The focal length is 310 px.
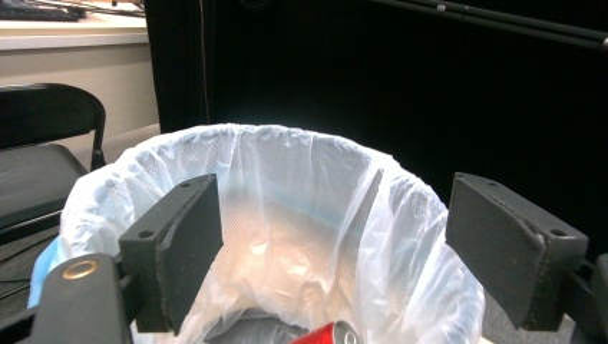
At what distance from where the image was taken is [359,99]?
126.9 centimetres

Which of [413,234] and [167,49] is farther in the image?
[167,49]

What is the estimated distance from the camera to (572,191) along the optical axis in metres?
1.058

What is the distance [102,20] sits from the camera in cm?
136.8

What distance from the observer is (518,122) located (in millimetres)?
1039

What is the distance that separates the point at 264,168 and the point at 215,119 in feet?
4.599

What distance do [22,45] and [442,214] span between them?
1.450 meters

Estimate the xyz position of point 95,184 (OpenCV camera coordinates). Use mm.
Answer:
(-122, 7, 180)

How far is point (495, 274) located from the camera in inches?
3.19

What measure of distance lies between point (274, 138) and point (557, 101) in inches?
42.31

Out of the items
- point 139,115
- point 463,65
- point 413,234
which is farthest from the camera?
point 139,115

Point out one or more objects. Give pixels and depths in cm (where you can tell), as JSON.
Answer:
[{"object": "liner bag", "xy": [287, 208], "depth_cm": 33.4}, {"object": "red can", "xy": [326, 336]}]

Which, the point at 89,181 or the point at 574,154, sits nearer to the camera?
the point at 89,181

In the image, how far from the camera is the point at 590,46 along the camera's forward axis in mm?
854

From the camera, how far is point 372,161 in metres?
0.280

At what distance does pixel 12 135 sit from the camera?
694mm

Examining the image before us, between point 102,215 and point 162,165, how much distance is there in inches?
2.74

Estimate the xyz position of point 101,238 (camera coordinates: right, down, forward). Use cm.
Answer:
(-10.5, 3.4, 16.0)
